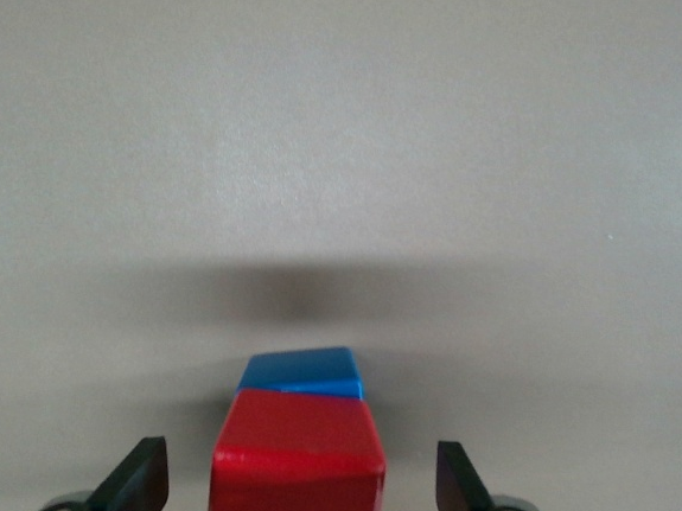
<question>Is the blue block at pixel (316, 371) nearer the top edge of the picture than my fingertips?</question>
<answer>Yes.</answer>
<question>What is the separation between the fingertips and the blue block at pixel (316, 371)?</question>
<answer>3.7 cm.</answer>
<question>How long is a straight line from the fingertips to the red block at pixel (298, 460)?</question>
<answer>3.7 cm.</answer>
